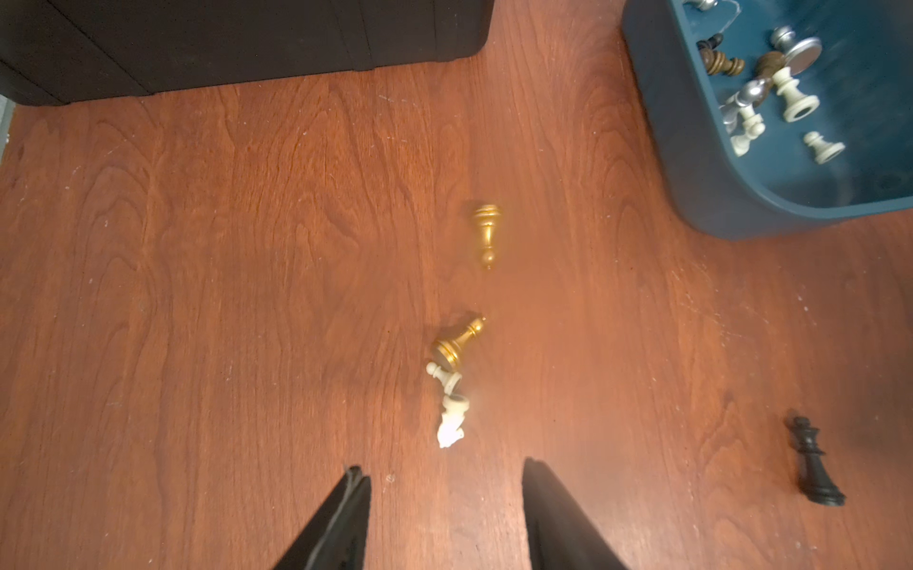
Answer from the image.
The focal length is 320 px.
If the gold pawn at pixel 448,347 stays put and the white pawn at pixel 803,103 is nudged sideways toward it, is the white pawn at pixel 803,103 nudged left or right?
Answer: left
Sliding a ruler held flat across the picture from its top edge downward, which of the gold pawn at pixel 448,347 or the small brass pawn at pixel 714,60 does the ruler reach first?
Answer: the small brass pawn
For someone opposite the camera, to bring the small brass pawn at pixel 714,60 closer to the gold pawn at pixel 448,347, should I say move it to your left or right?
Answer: right
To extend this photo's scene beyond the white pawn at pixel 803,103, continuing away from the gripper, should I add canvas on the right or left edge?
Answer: right
